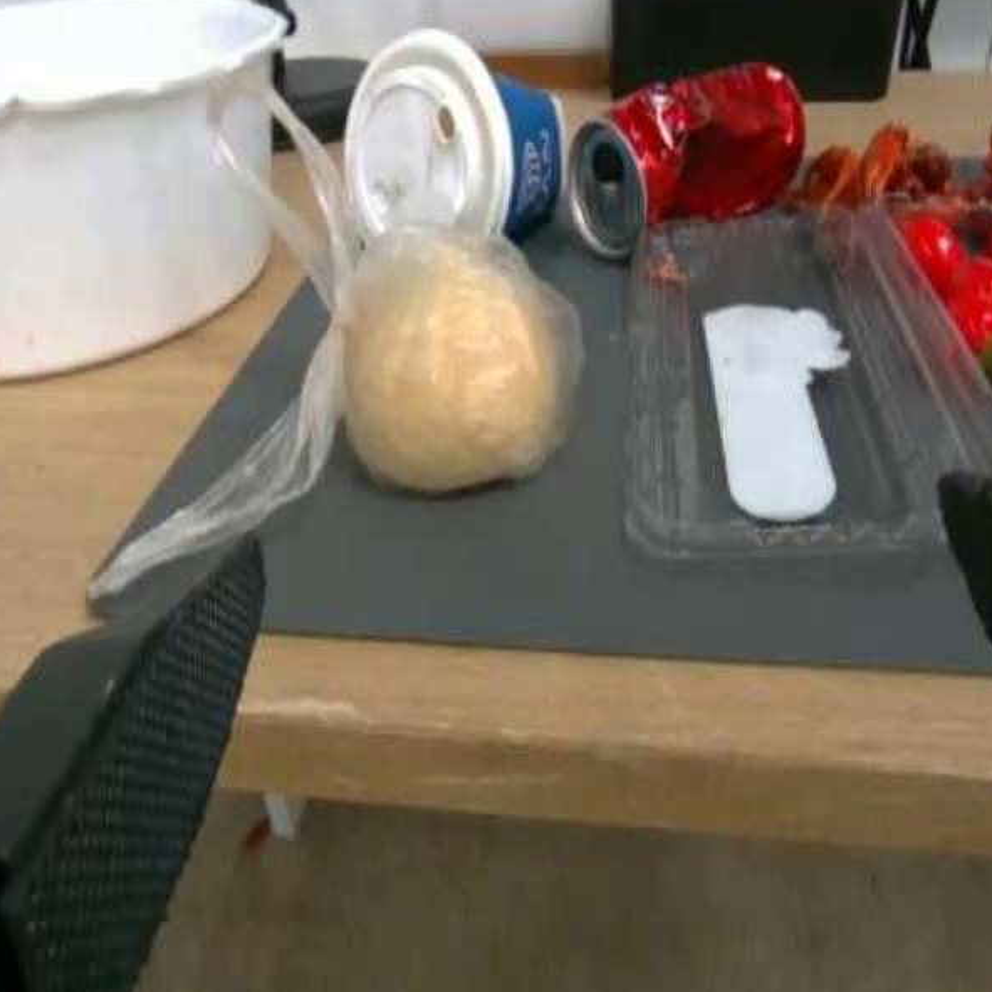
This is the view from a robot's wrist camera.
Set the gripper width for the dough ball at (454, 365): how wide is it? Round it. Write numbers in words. seven centimetres
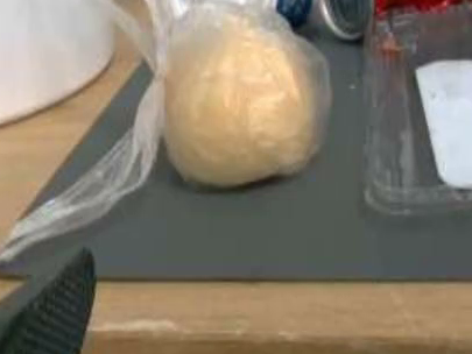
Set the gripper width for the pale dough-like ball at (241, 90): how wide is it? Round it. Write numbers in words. seven centimetres
